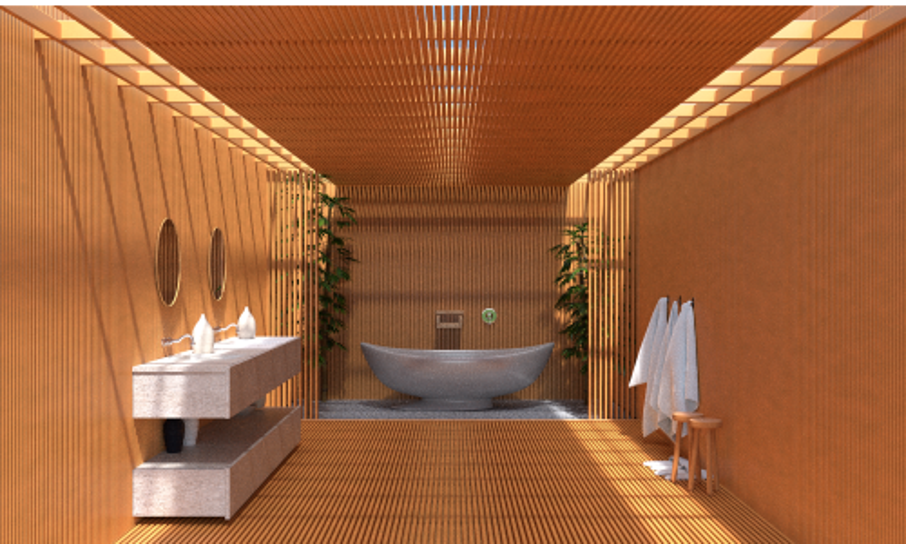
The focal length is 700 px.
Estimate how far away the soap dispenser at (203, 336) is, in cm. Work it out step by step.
Edges: (202, 313), (204, 353)
Physical span ≈ 28.5 cm
Span in pixels = √((204 - 202)² + (353 - 313)²) = 40 px
Depth = focal length × physical span / span in pixels = 700 × 28.5 / 40 = 498.8 cm
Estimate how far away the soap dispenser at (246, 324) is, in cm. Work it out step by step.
Edges: (246, 306), (246, 339)
Physical span ≈ 29.6 cm
Span in pixels = 339 - 306 = 33 px
Depth = focal length × physical span / span in pixels = 700 × 29.6 / 33 = 627.9 cm
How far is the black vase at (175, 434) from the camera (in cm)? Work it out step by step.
Edges: (173, 418), (173, 453)
Physical span ≈ 23.6 cm
Span in pixels = 453 - 418 = 35 px
Depth = focal length × physical span / span in pixels = 700 × 23.6 / 35 = 472.0 cm
